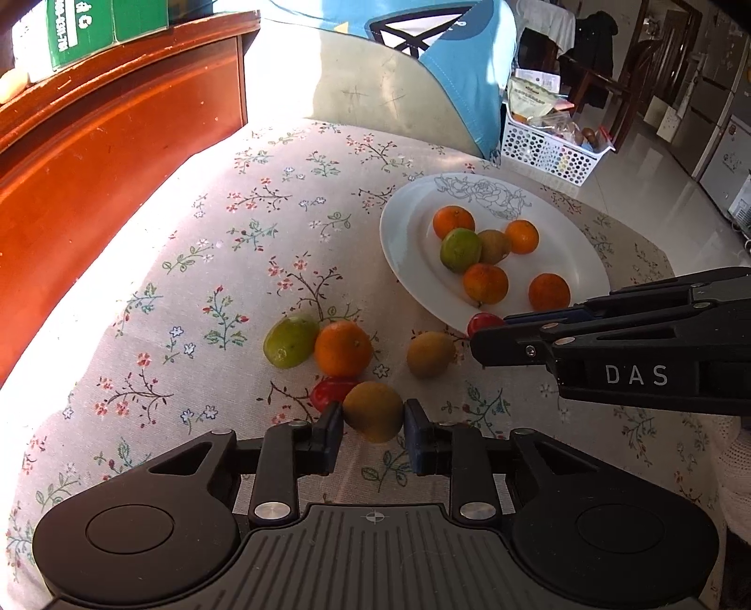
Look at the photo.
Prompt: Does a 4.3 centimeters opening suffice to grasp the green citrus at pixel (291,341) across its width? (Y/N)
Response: Y

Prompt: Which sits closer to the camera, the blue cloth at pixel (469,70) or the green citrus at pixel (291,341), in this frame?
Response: The green citrus is the nearer one.

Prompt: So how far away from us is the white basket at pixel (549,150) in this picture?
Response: The white basket at pixel (549,150) sits about 101.5 centimeters away.

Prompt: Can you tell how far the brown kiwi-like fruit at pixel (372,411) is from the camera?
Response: I'd say 14.0 centimeters.

